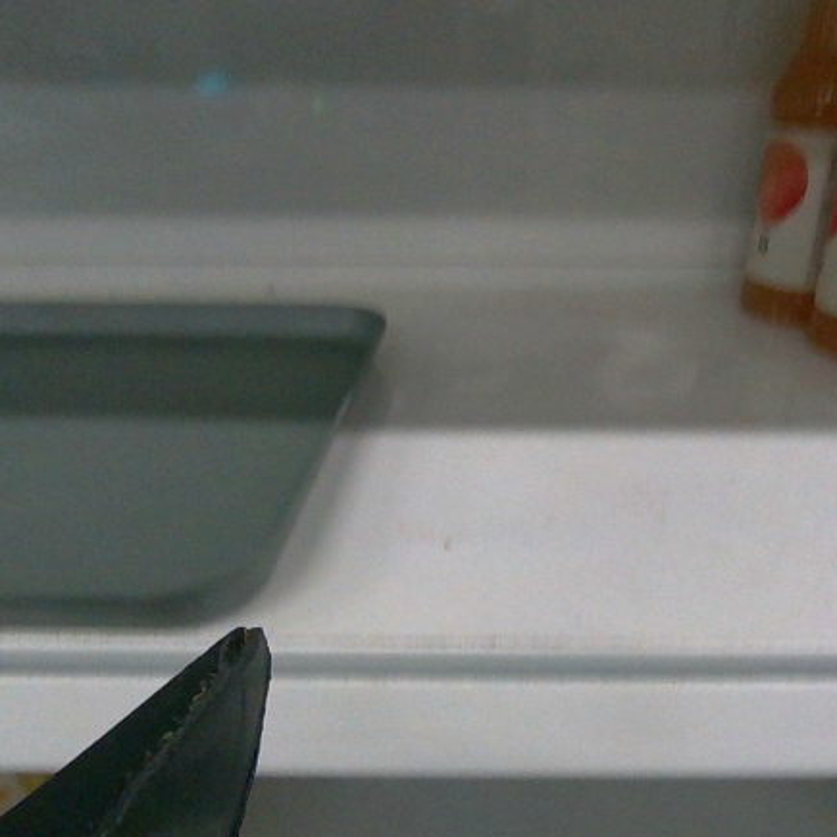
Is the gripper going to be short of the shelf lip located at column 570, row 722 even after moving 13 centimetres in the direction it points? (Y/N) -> N.
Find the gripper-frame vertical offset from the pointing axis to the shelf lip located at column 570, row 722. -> 9.7 centimetres down.
